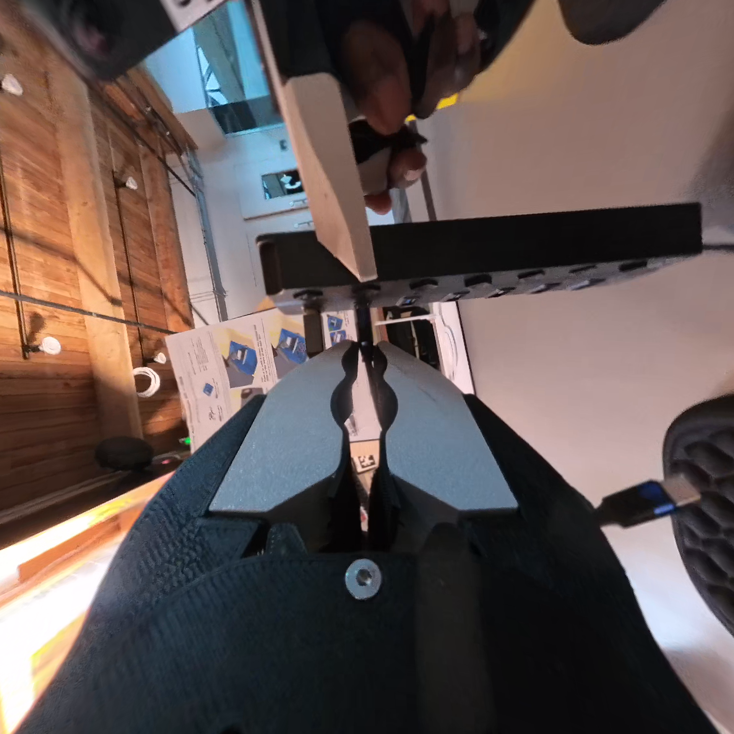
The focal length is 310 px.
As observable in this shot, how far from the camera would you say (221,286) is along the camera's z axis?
486.2 centimetres

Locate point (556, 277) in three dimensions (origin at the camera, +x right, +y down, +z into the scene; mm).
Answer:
(76, -36, 124)

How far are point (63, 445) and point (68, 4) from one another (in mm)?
3493

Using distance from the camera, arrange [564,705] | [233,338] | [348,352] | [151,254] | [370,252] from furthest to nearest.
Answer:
[151,254] → [233,338] → [348,352] → [370,252] → [564,705]

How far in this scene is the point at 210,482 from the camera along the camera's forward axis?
6.9cm

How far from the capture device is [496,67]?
28.0cm

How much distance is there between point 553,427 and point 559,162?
22.4 cm

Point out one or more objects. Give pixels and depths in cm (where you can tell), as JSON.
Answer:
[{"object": "white table", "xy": [576, 139], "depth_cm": 20.5}, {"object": "long black hub", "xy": [516, 238], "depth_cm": 10.9}, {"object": "thin black cable", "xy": [364, 329]}]

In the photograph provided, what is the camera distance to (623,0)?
5.64 inches

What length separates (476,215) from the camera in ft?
1.246

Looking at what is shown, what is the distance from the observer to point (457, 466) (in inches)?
2.84

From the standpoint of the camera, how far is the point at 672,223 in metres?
0.113

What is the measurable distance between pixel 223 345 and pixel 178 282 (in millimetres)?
4487

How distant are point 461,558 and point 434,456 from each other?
0.025 m

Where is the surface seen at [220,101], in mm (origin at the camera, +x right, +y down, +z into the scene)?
(-2149, -3892, 4515)

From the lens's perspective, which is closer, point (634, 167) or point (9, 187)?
point (634, 167)

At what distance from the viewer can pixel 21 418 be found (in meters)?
2.275
